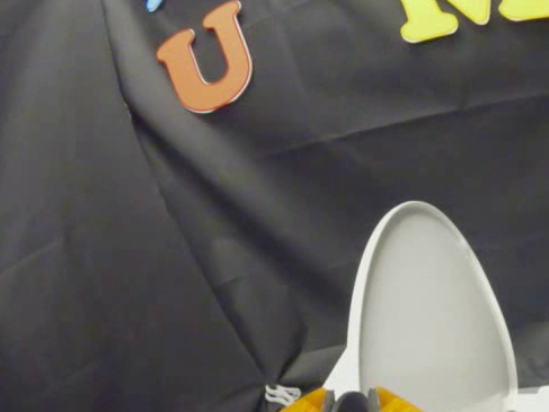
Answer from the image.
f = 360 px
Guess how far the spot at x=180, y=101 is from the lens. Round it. The camera is 111 centimeters from the spot at x=180, y=101.
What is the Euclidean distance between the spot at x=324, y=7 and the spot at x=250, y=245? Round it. I'd say 87 centimeters.
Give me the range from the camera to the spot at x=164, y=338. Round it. Its depth is about 109 centimeters.
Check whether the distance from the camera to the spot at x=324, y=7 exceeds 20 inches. Yes.
